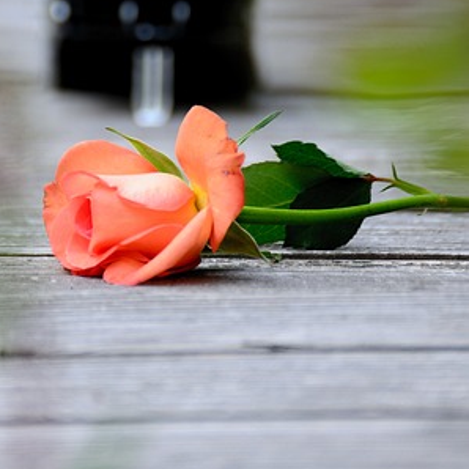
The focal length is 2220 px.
In real life, the rose bloom at (144, 203) is about 4.8 cm long.
The camera sees the green leaf at (315, 159) at a depth of 53.9 cm.
Measured point to point, the green leaf at (315, 159) and the rose bloom at (144, 203) are 4.8 cm apart.
